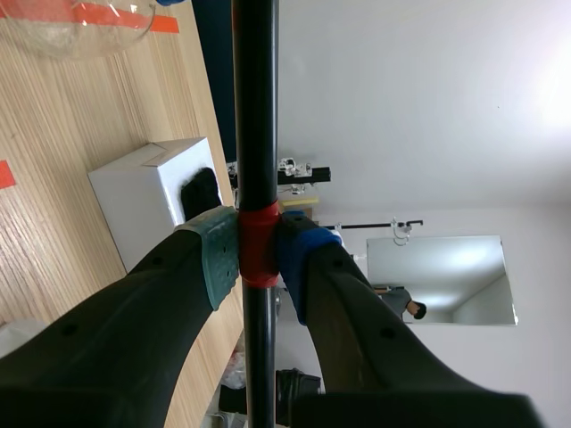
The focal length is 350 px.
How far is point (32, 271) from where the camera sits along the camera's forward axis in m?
0.27

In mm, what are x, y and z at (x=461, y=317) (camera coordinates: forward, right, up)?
(2294, 1132, -701)

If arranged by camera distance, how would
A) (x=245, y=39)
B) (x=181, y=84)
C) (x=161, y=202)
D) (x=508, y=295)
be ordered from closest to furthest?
1. (x=245, y=39)
2. (x=161, y=202)
3. (x=181, y=84)
4. (x=508, y=295)

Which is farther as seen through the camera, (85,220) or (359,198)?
(359,198)

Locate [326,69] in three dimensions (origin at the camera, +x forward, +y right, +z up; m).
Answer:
(1.524, 0.158, 0.627)

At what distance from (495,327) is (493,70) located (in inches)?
63.24

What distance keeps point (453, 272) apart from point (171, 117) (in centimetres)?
239.4

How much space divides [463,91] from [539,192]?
3.844 feet

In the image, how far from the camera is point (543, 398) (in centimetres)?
201.0

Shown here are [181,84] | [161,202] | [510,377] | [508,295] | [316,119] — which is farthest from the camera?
[508,295]

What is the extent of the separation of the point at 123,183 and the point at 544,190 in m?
2.64

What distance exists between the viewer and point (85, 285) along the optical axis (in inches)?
12.72

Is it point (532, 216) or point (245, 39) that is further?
point (532, 216)

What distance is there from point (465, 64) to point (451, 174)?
855 millimetres

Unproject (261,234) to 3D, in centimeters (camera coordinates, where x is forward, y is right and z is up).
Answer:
(11.2, -0.9, -0.7)

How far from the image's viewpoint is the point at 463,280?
2.38 meters

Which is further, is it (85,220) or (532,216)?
(532,216)

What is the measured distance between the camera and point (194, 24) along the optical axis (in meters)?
0.54

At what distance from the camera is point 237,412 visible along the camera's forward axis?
2.18 m

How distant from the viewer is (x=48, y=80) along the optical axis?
293mm

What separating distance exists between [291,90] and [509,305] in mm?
1943

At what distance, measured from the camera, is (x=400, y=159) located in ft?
6.77

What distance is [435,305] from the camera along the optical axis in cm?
236.5
